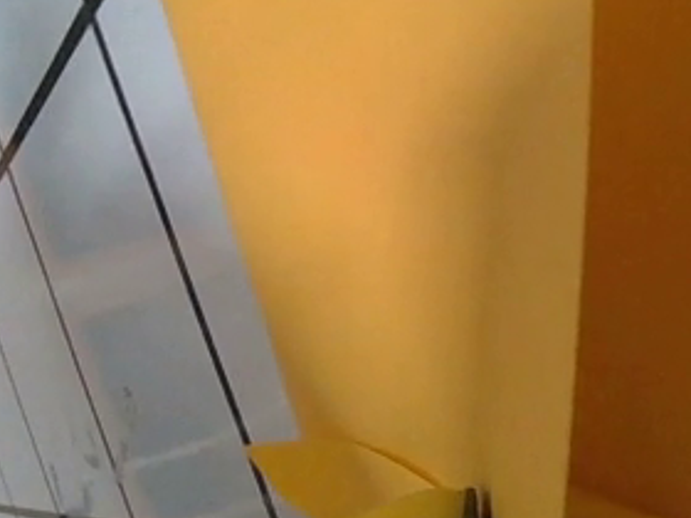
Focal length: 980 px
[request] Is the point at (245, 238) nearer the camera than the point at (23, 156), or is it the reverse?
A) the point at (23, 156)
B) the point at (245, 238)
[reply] B
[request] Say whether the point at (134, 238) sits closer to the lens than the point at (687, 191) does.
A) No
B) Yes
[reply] A
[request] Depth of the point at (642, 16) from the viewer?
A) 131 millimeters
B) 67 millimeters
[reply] B
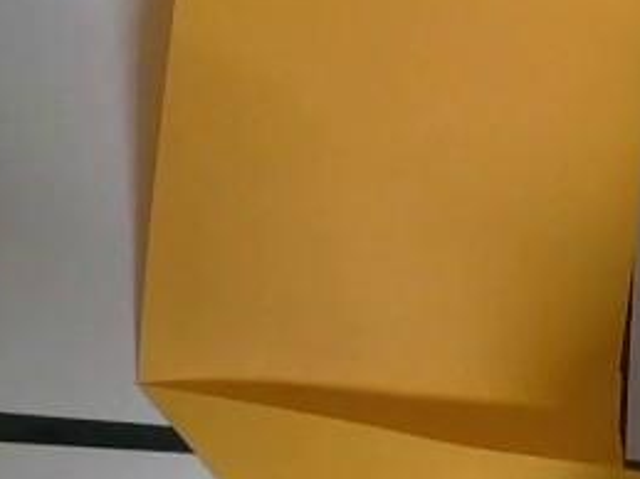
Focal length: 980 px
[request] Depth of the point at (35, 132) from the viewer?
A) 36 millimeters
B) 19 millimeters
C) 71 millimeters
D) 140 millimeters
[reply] D
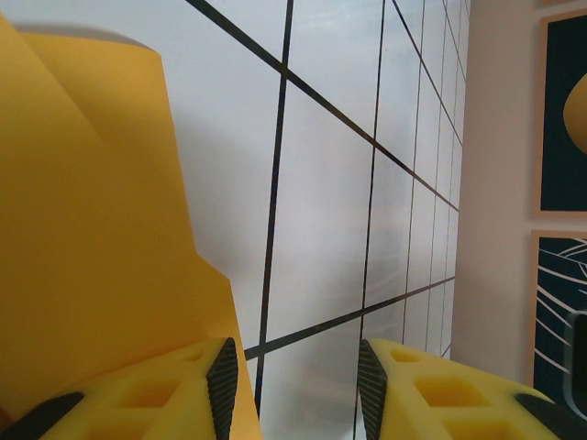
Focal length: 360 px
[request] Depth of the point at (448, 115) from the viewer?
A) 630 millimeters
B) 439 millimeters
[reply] B
